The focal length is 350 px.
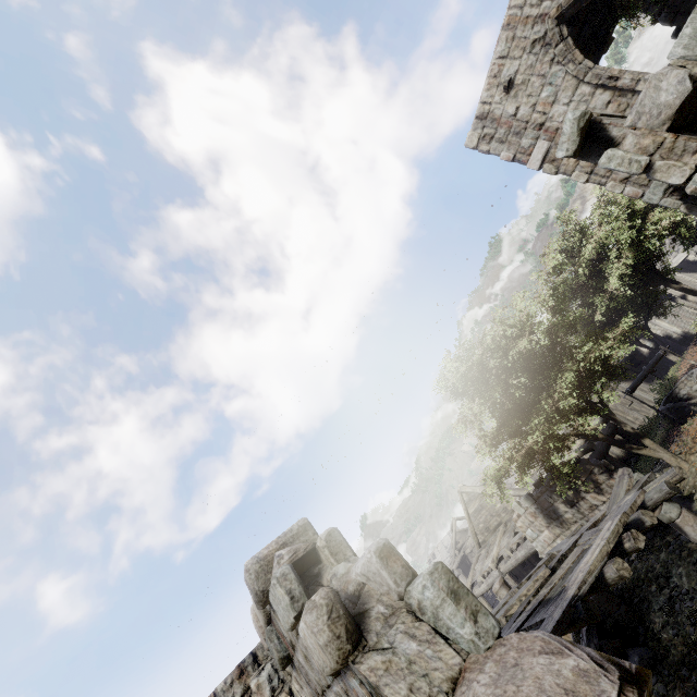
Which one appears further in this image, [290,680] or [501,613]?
[501,613]

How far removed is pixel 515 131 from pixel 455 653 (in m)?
11.8

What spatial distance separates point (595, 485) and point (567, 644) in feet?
38.4

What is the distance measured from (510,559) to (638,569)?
966cm

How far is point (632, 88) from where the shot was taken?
7762 millimetres

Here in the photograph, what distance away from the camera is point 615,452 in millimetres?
19641

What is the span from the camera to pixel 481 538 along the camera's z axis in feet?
76.0

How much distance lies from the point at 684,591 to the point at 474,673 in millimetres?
10379

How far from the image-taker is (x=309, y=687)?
3.66m

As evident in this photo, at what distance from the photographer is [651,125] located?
3832mm

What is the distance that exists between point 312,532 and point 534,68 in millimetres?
11757

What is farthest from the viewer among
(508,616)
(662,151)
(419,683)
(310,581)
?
(508,616)

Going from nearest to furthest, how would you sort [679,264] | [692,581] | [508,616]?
[508,616] < [692,581] < [679,264]

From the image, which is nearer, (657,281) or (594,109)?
(594,109)

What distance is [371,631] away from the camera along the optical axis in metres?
2.28

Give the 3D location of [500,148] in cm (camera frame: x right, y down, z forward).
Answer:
(445, -586, 1022)

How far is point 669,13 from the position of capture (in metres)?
10.5

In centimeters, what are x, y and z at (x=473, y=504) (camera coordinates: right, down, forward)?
(793, 994, 2217)

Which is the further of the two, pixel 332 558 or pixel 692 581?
pixel 692 581

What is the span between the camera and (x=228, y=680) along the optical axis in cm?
484

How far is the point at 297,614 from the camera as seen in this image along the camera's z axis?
2697 millimetres

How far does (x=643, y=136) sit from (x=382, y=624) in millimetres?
5417

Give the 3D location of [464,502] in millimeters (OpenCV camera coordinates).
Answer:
(7540, 10018, 22656)
